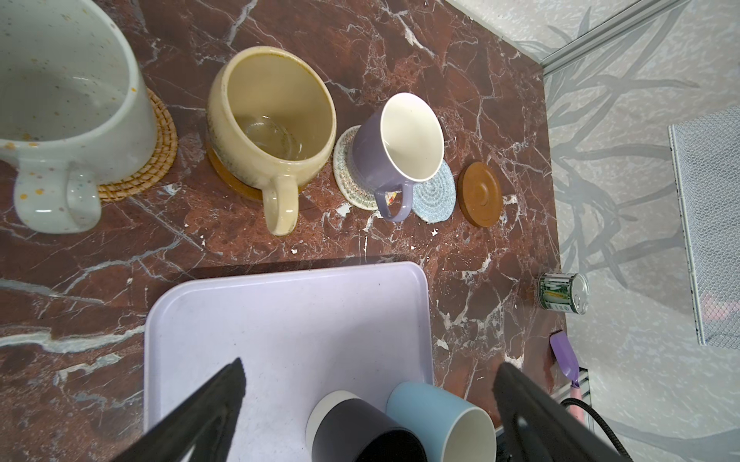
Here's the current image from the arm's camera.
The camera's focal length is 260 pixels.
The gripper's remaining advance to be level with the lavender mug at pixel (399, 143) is 29.1 centimetres.
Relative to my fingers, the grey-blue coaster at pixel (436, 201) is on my right.
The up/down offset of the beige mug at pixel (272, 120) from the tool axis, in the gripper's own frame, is 6.2 centimetres up.
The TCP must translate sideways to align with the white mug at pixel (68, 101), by 22.4 centimetres left.
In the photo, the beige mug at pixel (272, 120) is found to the left of the gripper.
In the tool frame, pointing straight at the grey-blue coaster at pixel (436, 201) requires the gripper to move down.
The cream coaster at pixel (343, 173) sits 25.7 centimetres from the gripper's fingertips.
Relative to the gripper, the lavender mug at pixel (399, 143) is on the right.
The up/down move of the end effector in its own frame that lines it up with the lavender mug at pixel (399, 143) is 2.9 centimetres up.
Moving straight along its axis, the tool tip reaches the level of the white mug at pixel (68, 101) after 15.2 centimetres.
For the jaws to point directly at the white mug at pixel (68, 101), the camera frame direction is up.
